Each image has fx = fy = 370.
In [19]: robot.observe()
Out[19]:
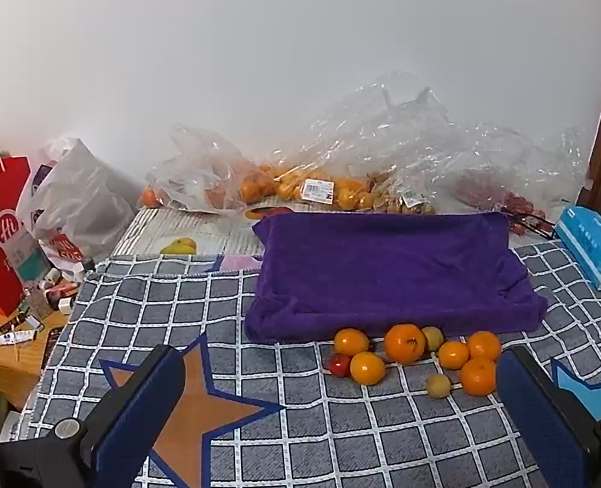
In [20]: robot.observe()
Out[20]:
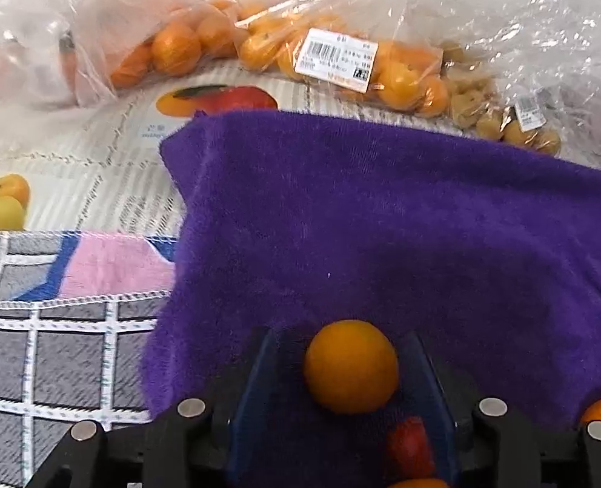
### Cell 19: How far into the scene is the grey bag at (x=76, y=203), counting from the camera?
0.591 m

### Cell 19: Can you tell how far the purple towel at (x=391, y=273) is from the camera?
0.486 m

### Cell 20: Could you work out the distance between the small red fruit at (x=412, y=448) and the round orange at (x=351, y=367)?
0.037 m

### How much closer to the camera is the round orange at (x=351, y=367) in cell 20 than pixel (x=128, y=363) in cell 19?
0.238 m

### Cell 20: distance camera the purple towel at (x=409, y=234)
0.186 m

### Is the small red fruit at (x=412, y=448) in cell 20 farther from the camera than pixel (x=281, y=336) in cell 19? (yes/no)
No

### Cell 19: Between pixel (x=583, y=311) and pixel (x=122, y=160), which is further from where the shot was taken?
Pixel (x=122, y=160)

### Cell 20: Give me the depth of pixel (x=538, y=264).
0.187 m

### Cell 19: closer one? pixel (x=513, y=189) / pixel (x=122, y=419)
Pixel (x=122, y=419)

